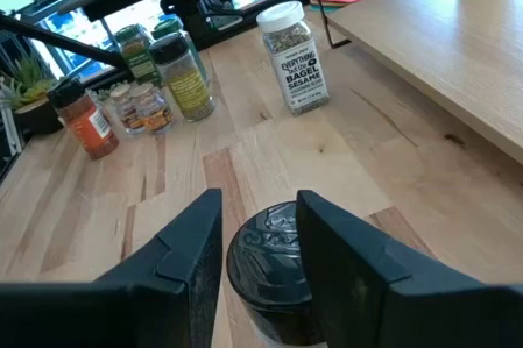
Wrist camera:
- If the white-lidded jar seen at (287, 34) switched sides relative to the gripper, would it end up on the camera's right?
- no
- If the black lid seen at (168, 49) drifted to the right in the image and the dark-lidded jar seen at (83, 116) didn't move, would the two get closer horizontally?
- no
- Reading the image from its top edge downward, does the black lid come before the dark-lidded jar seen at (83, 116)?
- yes
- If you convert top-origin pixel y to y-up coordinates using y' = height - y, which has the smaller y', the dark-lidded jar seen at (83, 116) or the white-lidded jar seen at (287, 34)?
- the dark-lidded jar
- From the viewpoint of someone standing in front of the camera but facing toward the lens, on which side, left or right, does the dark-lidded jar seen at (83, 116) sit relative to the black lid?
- right
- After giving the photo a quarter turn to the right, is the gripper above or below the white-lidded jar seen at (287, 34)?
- above
